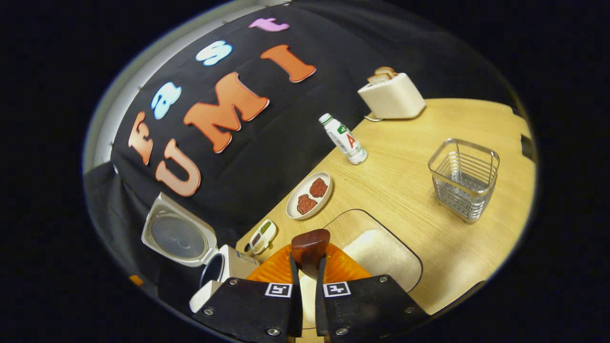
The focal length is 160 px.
Measure the straight-line distance from the spot at column 198, row 228 to the small divided dish at column 263, row 236.

0.257m

Depth reading at the small divided dish at column 263, row 236?

0.525m

Okay, how far behind the white bottle at column 343, row 139 does the spot at column 324, row 138 sit?

0.338m

Give me the range from the camera to the dark wooden spoon at column 310, row 245.

0.096m

Going by depth from the camera, is the spot at column 355, row 86 the nearer one relative to the wooden table at column 405, row 190?

No

Is distance camera to the spot at column 208, row 128 smaller than 0.4m?

No

